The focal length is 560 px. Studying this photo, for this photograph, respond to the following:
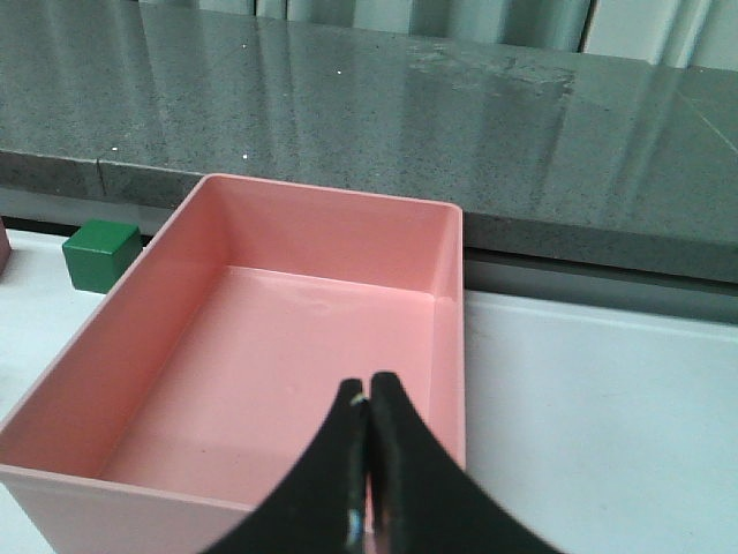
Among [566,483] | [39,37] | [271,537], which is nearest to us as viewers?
[271,537]

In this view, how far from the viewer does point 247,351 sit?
0.471m

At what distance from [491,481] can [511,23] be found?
90.3 cm

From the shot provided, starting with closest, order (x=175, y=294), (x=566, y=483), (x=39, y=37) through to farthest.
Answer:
(x=566, y=483)
(x=175, y=294)
(x=39, y=37)

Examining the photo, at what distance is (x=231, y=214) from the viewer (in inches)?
20.84

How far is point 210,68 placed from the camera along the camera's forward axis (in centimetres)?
79.4

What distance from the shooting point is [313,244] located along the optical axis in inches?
21.21

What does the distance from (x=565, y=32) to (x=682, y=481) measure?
0.873 m

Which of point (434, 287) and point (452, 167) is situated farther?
point (452, 167)

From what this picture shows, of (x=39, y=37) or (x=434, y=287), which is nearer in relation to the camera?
(x=434, y=287)

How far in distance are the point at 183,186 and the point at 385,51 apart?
53.0 centimetres

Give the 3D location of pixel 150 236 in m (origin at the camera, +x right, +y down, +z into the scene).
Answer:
(-0.228, -0.030, 0.580)

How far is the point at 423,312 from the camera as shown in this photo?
0.533 metres

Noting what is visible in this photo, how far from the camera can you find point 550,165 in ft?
2.011

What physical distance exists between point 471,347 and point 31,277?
41.6 centimetres

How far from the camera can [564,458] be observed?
0.416m

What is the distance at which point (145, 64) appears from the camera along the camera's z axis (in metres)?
0.784

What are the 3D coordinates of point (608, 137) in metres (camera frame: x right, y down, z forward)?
(0.287, -0.155, 0.696)

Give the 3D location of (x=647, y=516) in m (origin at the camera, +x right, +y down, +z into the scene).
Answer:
(0.184, 0.169, 0.383)

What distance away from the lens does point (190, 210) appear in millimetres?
480

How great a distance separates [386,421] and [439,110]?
683mm

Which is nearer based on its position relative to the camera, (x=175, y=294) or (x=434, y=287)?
(x=175, y=294)

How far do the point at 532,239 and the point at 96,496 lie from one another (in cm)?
40.0
